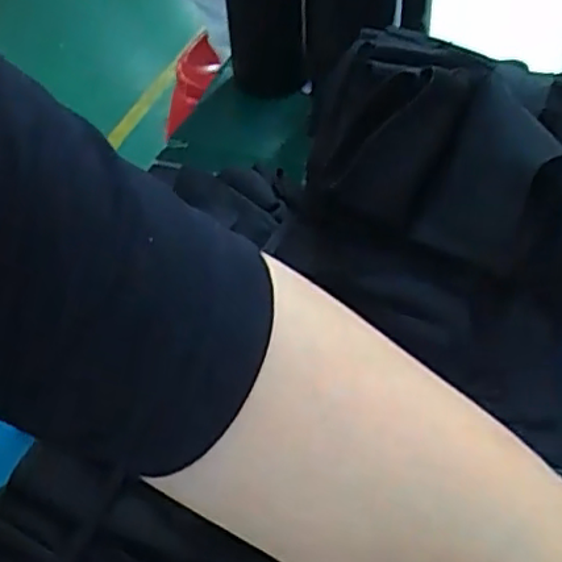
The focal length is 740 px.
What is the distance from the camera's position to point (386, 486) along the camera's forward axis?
0.210m

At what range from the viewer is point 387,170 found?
348 mm

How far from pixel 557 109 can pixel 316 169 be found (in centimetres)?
11.7

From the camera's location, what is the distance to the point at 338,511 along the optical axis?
8.34 inches

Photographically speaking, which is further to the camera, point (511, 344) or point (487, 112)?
point (511, 344)

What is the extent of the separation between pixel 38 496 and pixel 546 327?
252 millimetres

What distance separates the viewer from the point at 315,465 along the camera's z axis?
209 millimetres

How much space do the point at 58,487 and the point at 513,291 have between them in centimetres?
22.9

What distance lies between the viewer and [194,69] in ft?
3.558

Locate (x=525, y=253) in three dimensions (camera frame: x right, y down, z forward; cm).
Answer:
(11.3, -1.3, 34.4)

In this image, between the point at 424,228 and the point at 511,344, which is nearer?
the point at 424,228

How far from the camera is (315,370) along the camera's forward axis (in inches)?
8.33

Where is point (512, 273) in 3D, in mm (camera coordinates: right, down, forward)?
(109, -4, 354)

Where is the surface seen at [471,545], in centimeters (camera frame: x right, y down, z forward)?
(5.2, 7.2, 20.8)

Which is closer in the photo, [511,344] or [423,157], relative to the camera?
[423,157]

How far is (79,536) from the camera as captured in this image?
1.040 feet

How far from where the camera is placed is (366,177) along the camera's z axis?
35.1cm

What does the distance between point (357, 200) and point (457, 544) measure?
0.183 m

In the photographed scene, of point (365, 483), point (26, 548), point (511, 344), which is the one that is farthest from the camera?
point (511, 344)

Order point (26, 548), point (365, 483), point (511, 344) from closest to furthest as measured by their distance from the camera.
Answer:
point (365, 483) → point (26, 548) → point (511, 344)

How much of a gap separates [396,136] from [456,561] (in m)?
0.196

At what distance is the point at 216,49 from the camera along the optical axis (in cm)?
109.4
